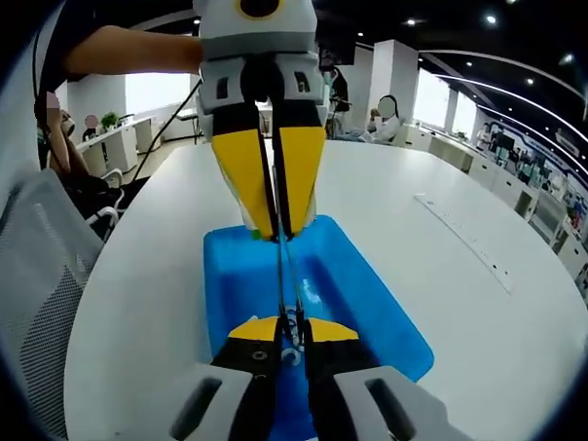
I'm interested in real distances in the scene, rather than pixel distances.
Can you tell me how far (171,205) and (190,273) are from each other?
6.38 inches

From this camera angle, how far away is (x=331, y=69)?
145.9 centimetres

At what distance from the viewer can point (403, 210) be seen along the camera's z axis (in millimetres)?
334

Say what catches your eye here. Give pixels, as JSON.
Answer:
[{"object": "tweezers", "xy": [280, 270]}]

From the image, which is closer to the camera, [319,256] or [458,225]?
[319,256]

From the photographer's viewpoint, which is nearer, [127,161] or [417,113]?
[127,161]

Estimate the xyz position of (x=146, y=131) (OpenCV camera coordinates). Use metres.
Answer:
(-2.735, -1.673, 2.844)

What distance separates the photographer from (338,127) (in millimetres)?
2140

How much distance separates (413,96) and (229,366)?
4690 millimetres

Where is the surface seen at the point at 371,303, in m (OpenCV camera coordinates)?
(0.060, 0.064, 0.142)

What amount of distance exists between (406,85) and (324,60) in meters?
2.74

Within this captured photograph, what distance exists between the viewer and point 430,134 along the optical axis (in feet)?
7.41

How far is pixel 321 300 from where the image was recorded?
0.18 m

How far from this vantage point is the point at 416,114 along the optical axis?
12.007ft

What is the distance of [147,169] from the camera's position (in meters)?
2.36

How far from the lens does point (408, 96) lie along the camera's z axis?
310.6cm

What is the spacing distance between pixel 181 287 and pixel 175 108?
14.840ft

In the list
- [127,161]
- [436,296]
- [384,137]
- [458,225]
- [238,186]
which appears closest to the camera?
[238,186]
